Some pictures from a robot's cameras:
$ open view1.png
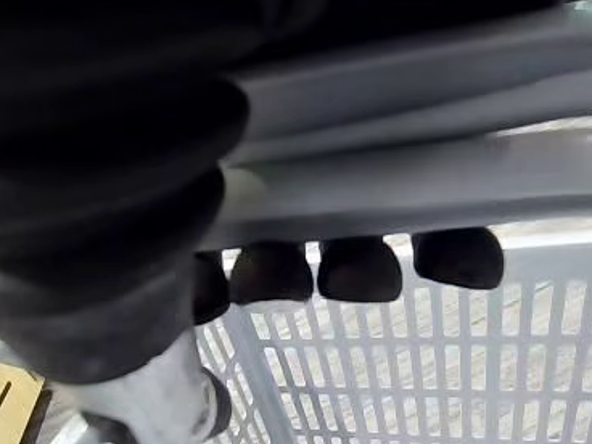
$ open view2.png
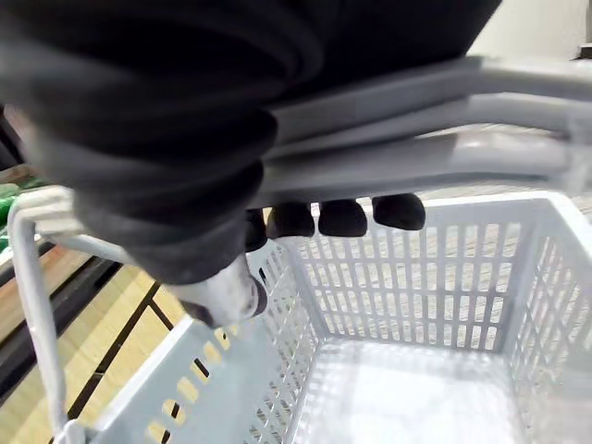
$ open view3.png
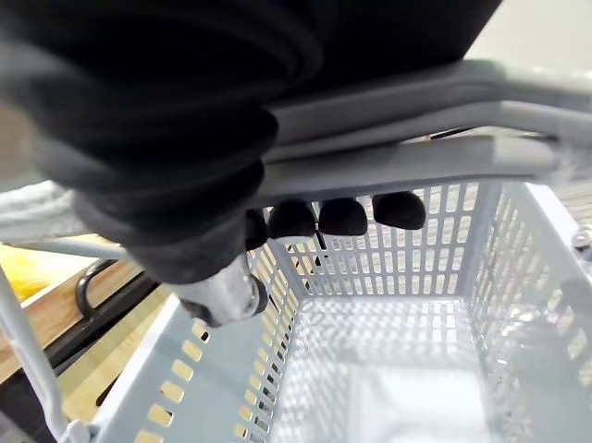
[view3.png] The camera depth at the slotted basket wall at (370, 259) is 33 centimetres.
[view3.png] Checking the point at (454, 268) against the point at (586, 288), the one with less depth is the point at (586, 288).
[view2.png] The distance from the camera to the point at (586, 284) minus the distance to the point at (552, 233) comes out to -4 centimetres.
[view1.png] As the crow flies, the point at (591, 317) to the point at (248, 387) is 20 centimetres.
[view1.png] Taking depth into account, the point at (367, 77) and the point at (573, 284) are 22 centimetres apart.
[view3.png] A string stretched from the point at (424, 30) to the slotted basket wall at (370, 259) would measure 29 centimetres.
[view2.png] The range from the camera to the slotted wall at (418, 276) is 30 centimetres.
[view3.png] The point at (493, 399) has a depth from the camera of 26 centimetres.
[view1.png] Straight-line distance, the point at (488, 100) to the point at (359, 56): 2 centimetres.
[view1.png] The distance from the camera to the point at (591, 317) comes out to 25 centimetres.
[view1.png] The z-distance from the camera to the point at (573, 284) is 25 centimetres.
